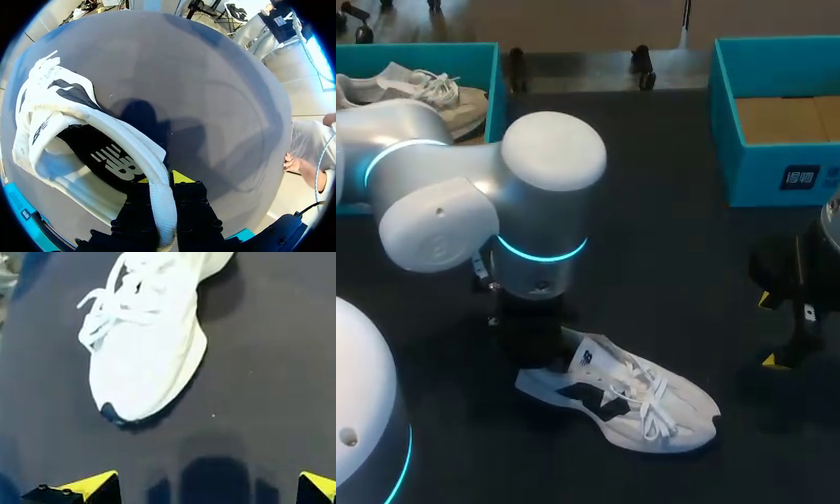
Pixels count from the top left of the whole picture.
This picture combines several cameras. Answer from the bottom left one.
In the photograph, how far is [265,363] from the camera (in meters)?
0.247

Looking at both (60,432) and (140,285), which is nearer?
(140,285)

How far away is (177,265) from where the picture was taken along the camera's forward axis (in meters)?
0.204

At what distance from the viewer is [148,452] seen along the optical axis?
0.242 meters

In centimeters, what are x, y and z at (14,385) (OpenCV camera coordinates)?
(-21.8, 0.9, 30.2)

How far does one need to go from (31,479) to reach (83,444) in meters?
0.095

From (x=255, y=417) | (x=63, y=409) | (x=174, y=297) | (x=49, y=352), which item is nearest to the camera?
(x=174, y=297)

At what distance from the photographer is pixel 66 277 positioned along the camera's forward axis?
1.124 ft

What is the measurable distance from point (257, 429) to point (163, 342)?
0.408 ft

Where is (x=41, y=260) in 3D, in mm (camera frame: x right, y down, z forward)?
(-238, -210, 374)

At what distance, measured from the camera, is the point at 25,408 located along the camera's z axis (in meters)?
0.288

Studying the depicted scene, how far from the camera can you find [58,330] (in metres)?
0.312

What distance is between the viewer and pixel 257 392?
0.786 ft

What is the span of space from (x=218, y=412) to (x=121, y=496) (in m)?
0.133

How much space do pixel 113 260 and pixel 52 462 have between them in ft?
0.928

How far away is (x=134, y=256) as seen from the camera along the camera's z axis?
8.26 inches

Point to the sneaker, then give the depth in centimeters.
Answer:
(151, 322), 20.5 centimeters

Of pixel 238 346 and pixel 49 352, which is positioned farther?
pixel 49 352
